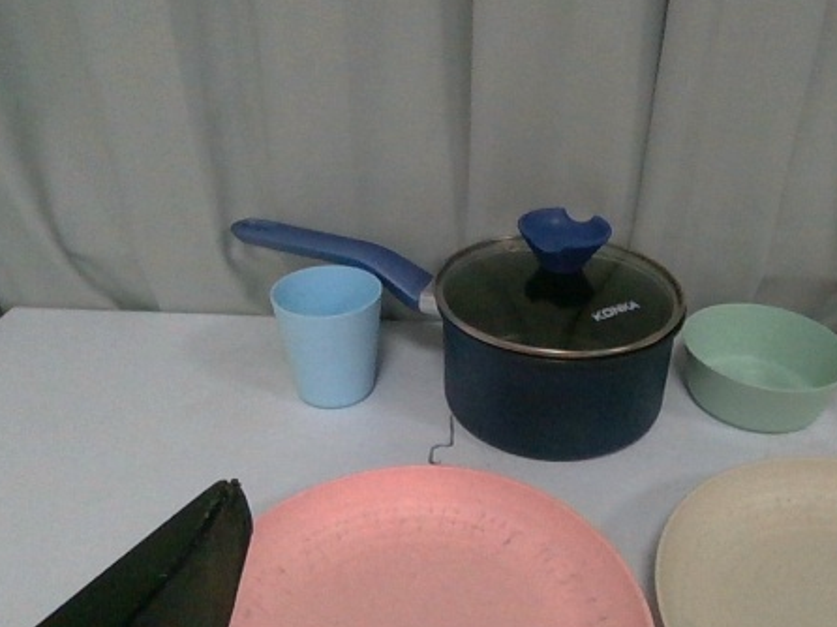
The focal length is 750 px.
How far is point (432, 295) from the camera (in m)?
0.54
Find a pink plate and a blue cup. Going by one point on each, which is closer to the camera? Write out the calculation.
Pink plate: at (436, 614), depth ≈ 39.1 cm
Blue cup: at (323, 291), depth ≈ 55.0 cm
Comparison: 39.1 < 55.0
Closer to the camera: pink plate
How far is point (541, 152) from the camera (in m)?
0.54
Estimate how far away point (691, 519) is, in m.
0.43
